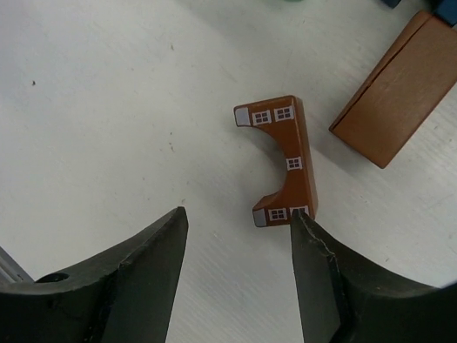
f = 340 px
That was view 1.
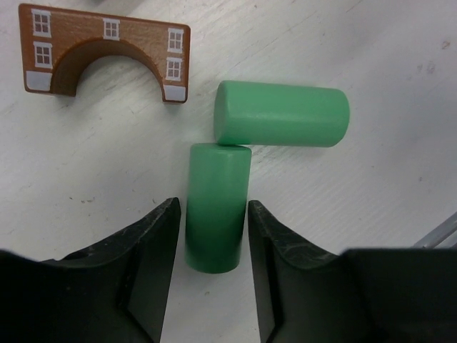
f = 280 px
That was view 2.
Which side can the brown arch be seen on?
Left
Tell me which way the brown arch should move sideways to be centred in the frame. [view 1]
Left
